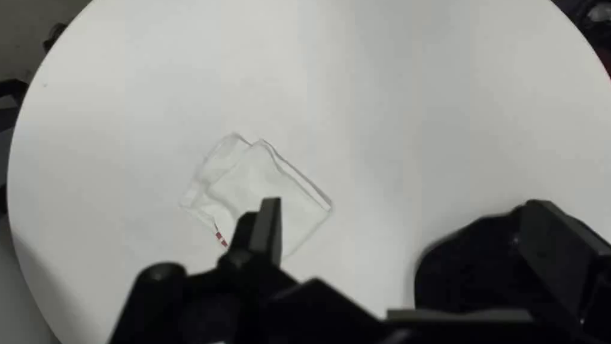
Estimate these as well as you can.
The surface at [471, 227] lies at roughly 59.9 centimeters from the camera.
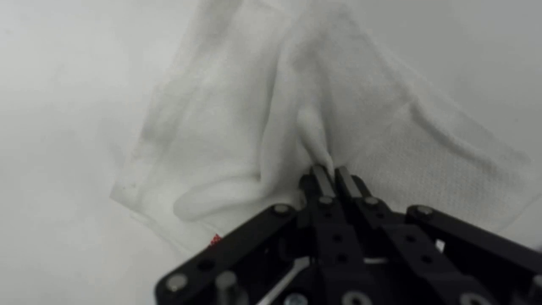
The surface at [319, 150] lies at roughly 16.8 centimeters from the camera.
